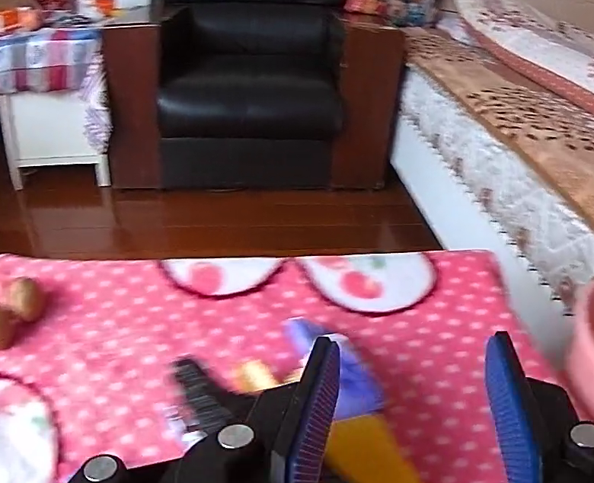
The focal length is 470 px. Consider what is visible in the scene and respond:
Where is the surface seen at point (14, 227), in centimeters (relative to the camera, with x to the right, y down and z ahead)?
(-92.3, -3.5, 131.5)

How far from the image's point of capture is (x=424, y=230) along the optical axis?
1.367 m

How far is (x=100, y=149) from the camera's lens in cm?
134.5

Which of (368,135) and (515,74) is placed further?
(368,135)

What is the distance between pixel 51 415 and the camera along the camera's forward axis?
27.6cm

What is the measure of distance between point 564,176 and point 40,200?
1534mm

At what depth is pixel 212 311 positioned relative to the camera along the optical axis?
367mm

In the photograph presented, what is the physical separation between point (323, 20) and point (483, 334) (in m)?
1.516

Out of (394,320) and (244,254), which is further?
(244,254)

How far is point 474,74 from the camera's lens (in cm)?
108.9

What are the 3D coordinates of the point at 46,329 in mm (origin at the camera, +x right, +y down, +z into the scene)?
(-208, 70, 338)

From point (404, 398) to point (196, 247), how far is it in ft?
3.395

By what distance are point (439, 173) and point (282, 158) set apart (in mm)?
506

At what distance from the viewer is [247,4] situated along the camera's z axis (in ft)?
5.259

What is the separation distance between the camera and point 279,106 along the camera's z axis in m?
1.333

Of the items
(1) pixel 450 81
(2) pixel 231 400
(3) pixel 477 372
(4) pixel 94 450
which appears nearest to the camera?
(2) pixel 231 400

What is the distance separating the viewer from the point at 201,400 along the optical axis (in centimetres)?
18.5
